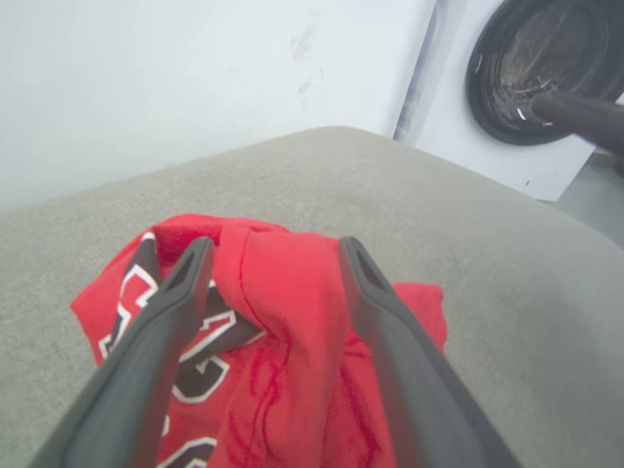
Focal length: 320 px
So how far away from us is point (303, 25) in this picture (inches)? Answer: 24.1in
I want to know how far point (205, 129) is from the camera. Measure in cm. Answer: 57.7cm
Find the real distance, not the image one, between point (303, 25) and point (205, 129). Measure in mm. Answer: 289mm
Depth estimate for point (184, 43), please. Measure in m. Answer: 0.473m
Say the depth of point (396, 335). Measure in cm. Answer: 7.2cm
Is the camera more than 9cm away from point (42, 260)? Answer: yes
